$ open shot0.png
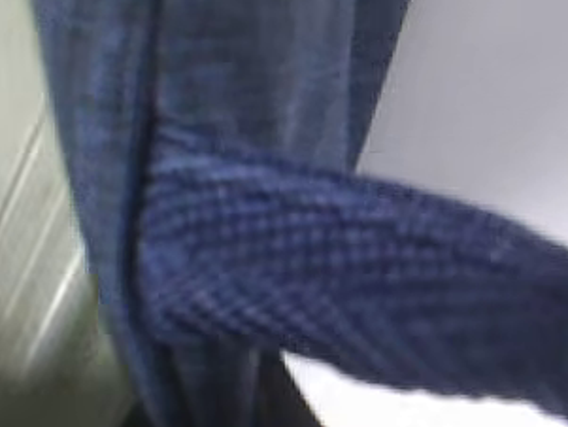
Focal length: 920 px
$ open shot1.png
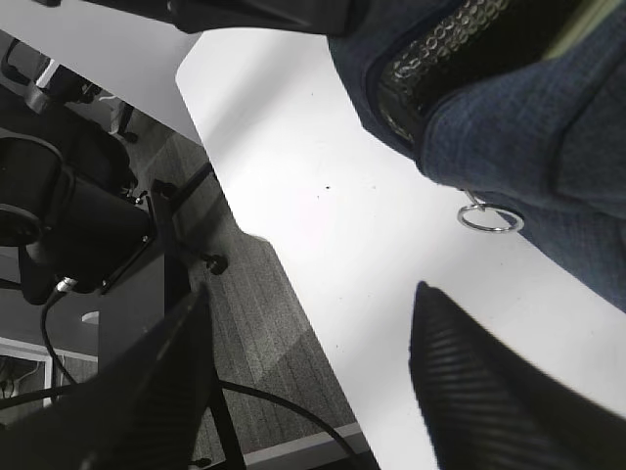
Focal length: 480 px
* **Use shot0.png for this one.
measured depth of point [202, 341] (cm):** 10.0
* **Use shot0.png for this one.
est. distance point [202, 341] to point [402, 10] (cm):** 15.3
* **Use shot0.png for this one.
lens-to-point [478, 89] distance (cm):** 23.4
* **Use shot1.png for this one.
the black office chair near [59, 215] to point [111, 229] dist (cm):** 5.2
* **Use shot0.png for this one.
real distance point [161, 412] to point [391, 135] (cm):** 16.0
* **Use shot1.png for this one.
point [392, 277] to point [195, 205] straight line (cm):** 217.9
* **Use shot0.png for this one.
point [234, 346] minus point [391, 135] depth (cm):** -14.1
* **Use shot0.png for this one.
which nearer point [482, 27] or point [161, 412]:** point [161, 412]
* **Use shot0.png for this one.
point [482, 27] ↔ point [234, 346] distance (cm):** 15.4
